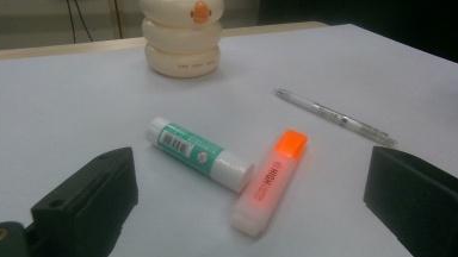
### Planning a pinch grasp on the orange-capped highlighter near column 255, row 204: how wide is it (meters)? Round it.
0.02m, roughly.

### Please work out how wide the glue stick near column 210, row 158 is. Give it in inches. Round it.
Around 1in, I'd say.

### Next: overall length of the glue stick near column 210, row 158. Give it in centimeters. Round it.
My estimate is 10cm.

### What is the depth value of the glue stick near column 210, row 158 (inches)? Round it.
Close to 8in.

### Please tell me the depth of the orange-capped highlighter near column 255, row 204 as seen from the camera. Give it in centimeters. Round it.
Maybe 18cm.

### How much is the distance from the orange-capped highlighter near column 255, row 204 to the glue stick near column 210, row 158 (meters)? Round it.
I get 0.05m.

